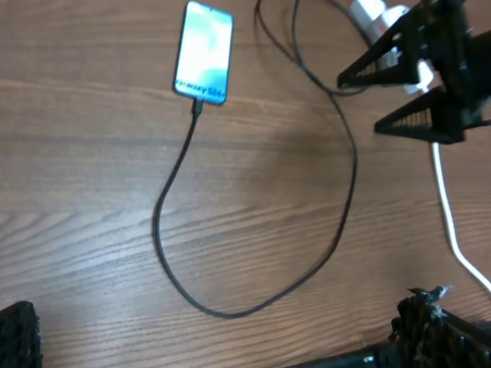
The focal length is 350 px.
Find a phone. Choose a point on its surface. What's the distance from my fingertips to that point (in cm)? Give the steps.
Where the fingertips would meet: pixel (205, 321), depth ≈ 9.5 cm
Phone: pixel (206, 28), depth ≈ 51.5 cm
Ahead = object depth - fingertip depth = 51.5 - 9.5 = 42.0 cm
Right of the fingertips ≈ -0.3 cm
Down from the fingertips ≈ -27.9 cm
Straight-line distance = sqrt(ahead^2 + right^2 + down^2) = sqrt(42.0^2 + (-0.3)^2 + (-27.9)^2) = 50.4 cm
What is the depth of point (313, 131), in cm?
54.5
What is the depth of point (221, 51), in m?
0.51
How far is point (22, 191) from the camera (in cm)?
37.8
